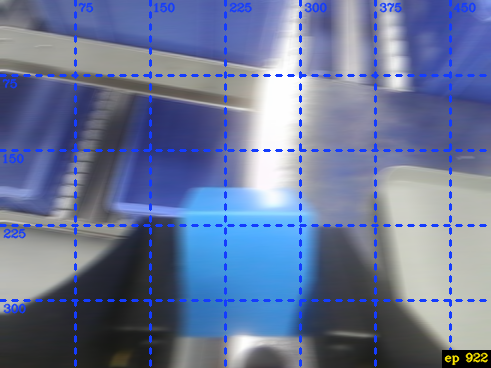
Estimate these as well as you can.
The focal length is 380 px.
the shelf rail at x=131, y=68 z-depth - 0.554 m
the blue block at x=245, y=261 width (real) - 0.033 m
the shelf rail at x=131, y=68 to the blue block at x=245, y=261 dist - 0.514 m
